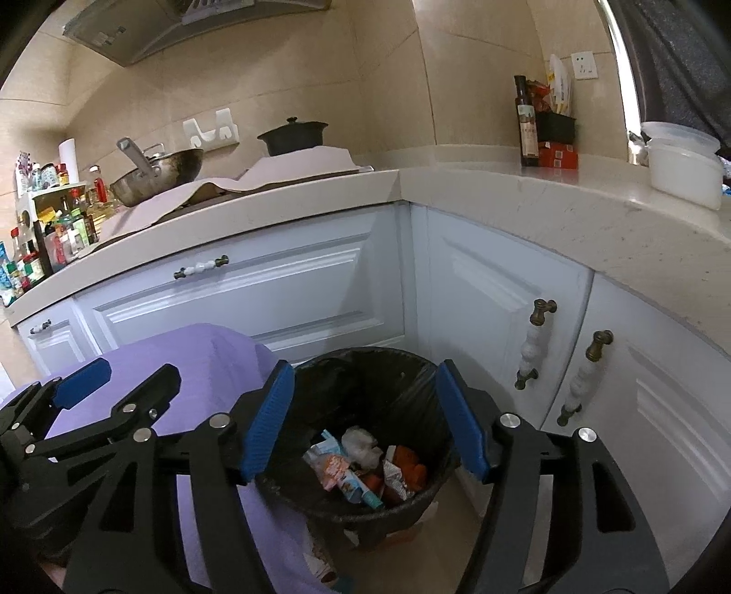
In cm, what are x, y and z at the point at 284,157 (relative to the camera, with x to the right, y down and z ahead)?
(-19.6, -33.1, 59.9)

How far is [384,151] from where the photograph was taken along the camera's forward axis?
84.5 centimetres

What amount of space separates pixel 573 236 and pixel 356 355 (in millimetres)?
338

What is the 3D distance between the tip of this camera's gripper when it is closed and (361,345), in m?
0.522

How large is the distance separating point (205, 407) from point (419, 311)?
19.27 inches

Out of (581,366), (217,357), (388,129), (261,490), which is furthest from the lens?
(388,129)

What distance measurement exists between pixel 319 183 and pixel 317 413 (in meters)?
0.384

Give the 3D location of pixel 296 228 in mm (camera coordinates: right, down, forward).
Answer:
(-127, -121, 490)

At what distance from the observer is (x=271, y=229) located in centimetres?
47.6

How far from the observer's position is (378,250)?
1.833 feet

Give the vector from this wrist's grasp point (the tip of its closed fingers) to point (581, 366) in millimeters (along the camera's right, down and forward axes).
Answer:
(189, 27, 61)

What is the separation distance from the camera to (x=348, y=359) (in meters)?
0.427

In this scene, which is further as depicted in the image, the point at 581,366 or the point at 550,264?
the point at 550,264

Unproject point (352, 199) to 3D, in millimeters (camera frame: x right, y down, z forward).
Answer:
(-25, -171, 483)

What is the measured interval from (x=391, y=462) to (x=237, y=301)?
406 mm

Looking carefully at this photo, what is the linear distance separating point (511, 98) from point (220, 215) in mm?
751

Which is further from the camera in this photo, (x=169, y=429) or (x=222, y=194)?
(x=222, y=194)

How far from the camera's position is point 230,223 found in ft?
1.440

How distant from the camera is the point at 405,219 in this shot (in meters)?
0.542

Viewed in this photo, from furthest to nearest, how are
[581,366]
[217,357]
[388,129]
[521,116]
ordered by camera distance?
[388,129] → [521,116] → [217,357] → [581,366]

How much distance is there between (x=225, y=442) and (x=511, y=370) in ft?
1.183

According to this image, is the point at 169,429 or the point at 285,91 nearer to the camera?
the point at 169,429

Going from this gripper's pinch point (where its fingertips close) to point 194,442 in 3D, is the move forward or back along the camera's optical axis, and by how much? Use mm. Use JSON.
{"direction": "back", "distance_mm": 66}

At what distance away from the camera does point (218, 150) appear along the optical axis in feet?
2.688

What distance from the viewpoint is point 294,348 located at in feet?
1.979

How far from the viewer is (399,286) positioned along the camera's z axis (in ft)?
2.004

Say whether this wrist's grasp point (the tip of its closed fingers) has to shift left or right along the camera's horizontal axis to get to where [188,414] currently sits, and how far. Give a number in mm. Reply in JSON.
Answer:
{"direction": "left", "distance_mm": 190}
